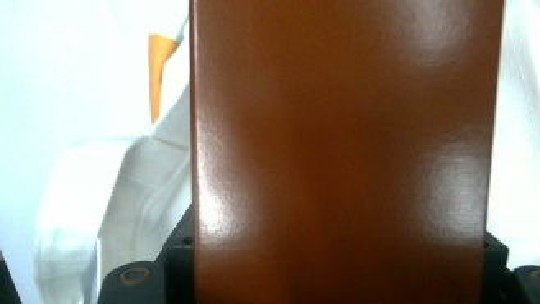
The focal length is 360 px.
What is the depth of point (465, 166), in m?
0.07
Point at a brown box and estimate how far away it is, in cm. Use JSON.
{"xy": [345, 189], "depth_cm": 6.9}
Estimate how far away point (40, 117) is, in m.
0.24
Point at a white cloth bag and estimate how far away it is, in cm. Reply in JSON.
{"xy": [99, 214], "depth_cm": 14.8}
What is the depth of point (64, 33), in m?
0.24
